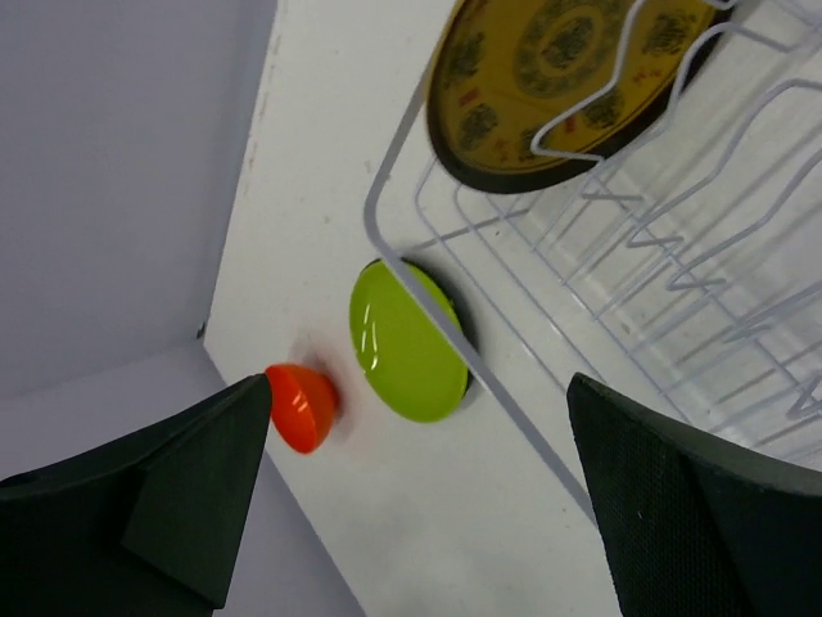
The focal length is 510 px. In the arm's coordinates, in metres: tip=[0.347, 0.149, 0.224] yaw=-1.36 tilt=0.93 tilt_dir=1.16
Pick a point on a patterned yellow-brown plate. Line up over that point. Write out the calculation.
Patterned yellow-brown plate: pixel (565, 79)
Spot straight below the gripper: (693, 252)
Gap right in the picture: about -0.050 m
Gap up in the picture: about 0.087 m
Picture right, in the arm's axes = (cos(yaw), sin(yaw)) = (cos(-1.36), sin(-1.36)) = (0.209, -0.978)
Picture up, in the arm's axes = (-sin(yaw), cos(yaw)) = (0.978, 0.209)
Move = gap right * picture right + gap up * picture up = -0.050 * (0.209, -0.978) + 0.087 * (0.978, 0.209) = (0.075, 0.067) m
Target = tip + move = (0.347, 0.149) + (0.075, 0.067) = (0.422, 0.216) m
Length of the move = sqrt(0.075^2 + 0.067^2) = 0.101 m
Lined up already (within 0.02 m)? 0.101 >= 0.02, so no
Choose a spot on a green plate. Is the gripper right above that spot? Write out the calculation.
Green plate: pixel (409, 341)
Spot straight below the gripper: (693, 252)
Gap right in the picture: about -0.220 m
Gap up in the picture: about -0.126 m
Picture right, in the arm's axes = (cos(yaw), sin(yaw)) = (cos(-1.36), sin(-1.36)) = (0.209, -0.978)
Picture up, in the arm's axes = (-sin(yaw), cos(yaw)) = (0.978, 0.209)
Move = gap right * picture right + gap up * picture up = -0.220 * (0.209, -0.978) + (-0.126) * (0.978, 0.209) = (-0.169, 0.189) m
Target = tip + move = (0.347, 0.149) + (-0.169, 0.189) = (0.178, 0.338) m
Length of the move = sqrt((-0.169)^2 + 0.189^2) = 0.254 m
Lined up (within 0.02 m)? 0.254 >= 0.02, so no
